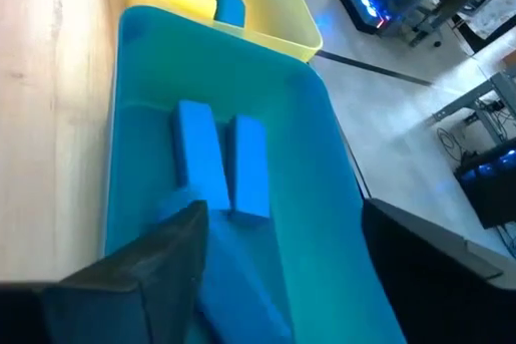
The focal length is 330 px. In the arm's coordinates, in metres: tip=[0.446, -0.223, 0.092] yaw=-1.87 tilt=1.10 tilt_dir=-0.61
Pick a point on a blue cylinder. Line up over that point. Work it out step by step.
Blue cylinder: at (229, 7)
Where the gripper would land: (183, 286)
Gap right in the picture ≈ -0.005 m (measured in the arm's xy plane; from this camera angle, the point appears right of the landing spot)
Gap up in the picture ≈ 0.209 m
Picture right, in the arm's axes = (cos(yaw), sin(yaw)) = (cos(-1.87), sin(-1.87)) = (-0.295, -0.956)
Picture up, in the arm's axes = (-sin(yaw), cos(yaw)) = (0.956, -0.295)
Move = gap right * picture right + gap up * picture up = -0.005 * (-0.295, -0.956) + 0.209 * (0.956, -0.295) = (0.201, -0.057) m
New position = tip + move = (0.446, -0.223) + (0.201, -0.057) = (0.647, -0.280) m
Length of the move = sqrt(0.201^2 + (-0.057)^2) = 0.209 m
Lined up before moving (within 0.02 m)? 0.209 >= 0.02, so no
